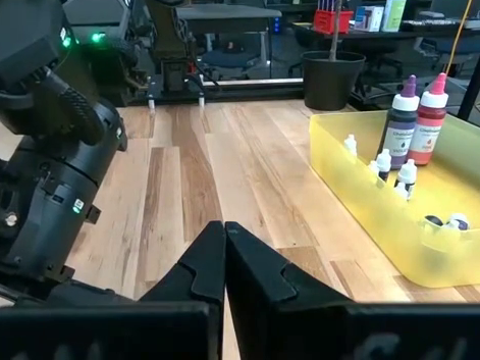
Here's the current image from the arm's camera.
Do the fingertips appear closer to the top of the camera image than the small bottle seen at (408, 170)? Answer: No
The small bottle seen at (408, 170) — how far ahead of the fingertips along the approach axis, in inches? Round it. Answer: 10 in
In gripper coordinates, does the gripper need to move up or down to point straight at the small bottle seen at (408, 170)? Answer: Down
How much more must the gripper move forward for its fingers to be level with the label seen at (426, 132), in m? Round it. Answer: 0.33 m
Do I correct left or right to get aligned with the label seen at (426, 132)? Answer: Right
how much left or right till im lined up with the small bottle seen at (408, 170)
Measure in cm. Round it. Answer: Right: 23 cm
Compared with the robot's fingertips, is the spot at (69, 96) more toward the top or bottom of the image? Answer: Top
